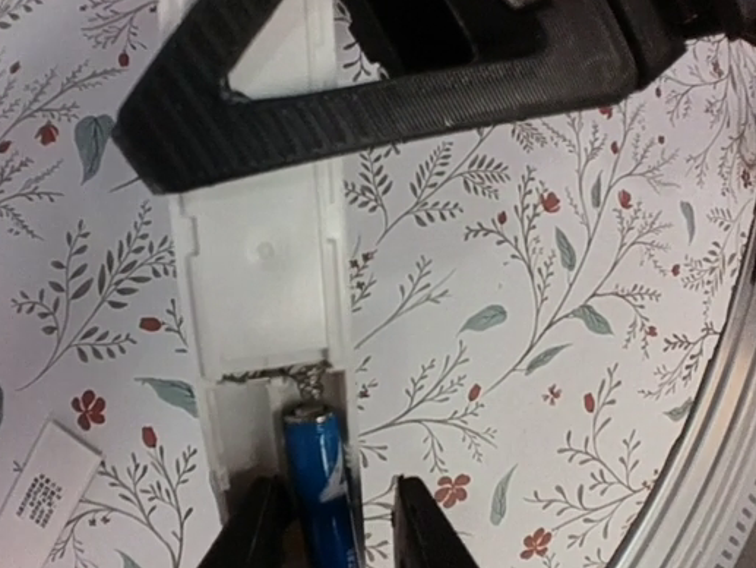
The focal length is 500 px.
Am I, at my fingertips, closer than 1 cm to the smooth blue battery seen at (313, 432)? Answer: no
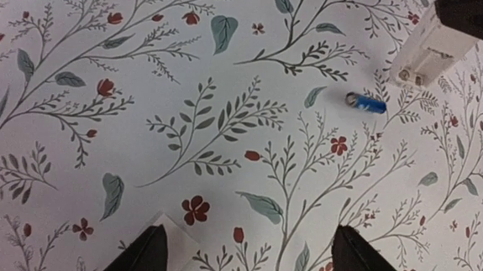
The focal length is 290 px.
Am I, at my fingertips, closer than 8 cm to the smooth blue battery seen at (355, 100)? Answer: no
